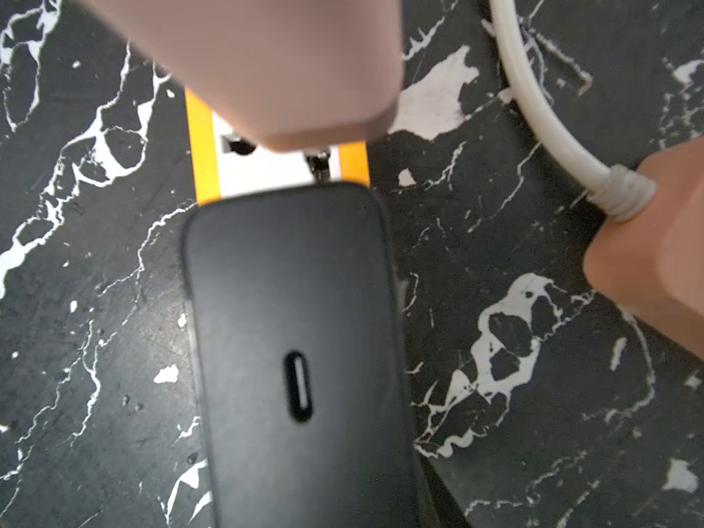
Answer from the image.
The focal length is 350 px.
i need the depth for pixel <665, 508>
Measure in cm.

11.9

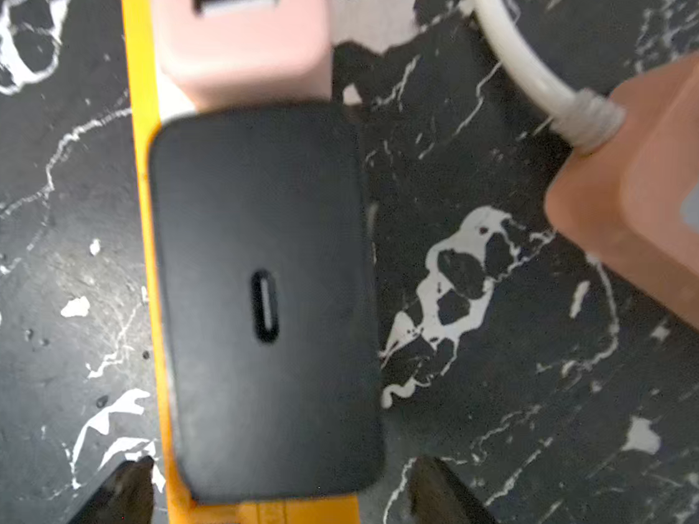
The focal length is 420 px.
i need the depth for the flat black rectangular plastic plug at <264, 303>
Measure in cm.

5.1

